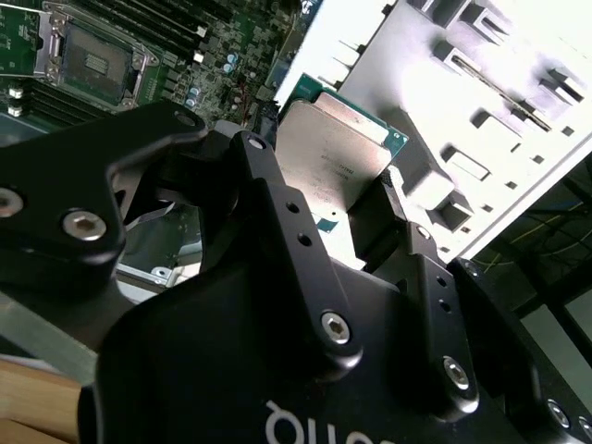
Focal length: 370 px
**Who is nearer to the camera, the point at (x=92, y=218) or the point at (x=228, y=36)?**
point at (x=92, y=218)

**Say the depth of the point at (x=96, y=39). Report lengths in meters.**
0.330

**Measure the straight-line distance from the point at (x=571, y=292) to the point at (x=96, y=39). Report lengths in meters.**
1.561

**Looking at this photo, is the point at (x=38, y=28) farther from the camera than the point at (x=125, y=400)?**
yes

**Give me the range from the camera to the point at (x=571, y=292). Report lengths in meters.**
1.283

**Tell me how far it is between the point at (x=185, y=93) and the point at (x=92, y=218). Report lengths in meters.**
0.328

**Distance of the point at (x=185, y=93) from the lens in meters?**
0.360

